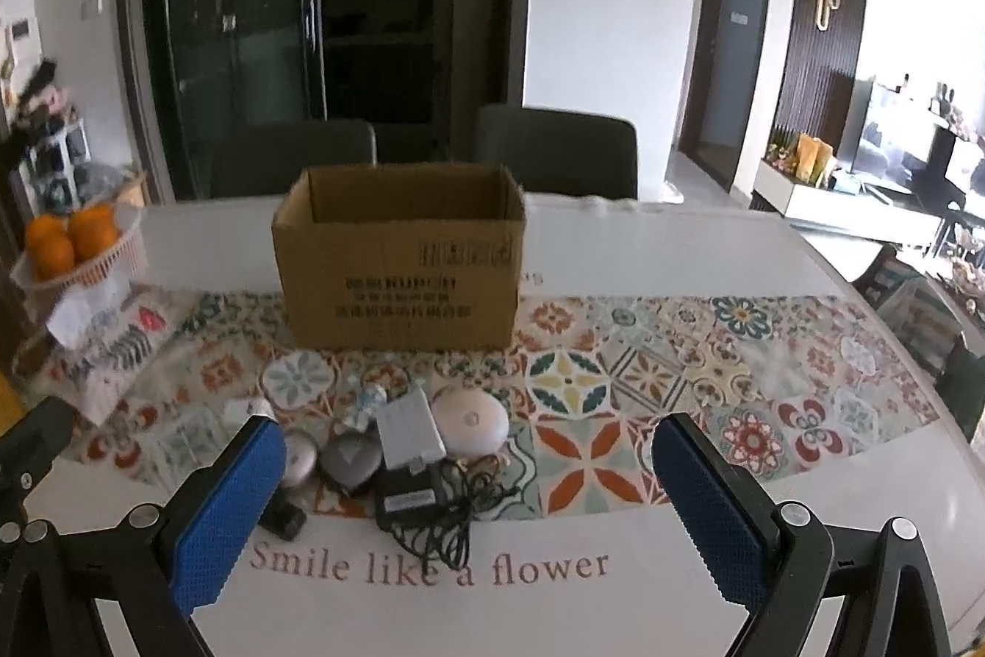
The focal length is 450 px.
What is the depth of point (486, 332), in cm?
46.4
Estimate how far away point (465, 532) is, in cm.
29.7
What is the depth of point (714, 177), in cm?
302.8
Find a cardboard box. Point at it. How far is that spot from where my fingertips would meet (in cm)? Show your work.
Where the fingertips would meet: pixel (471, 415), depth ≈ 12.9 cm
Cardboard box: pixel (389, 257), depth ≈ 40.0 cm
Forward = object depth − fingertip depth = 40.0 − 12.9 = 27.1 cm
Right of the fingertips ≈ -7.1 cm
Down from the fingertips ≈ -6.6 cm
Total distance = √(forward² + right² + down²) = √(27.1² + (-7.1)² + (-6.6)²) = 28.8 cm
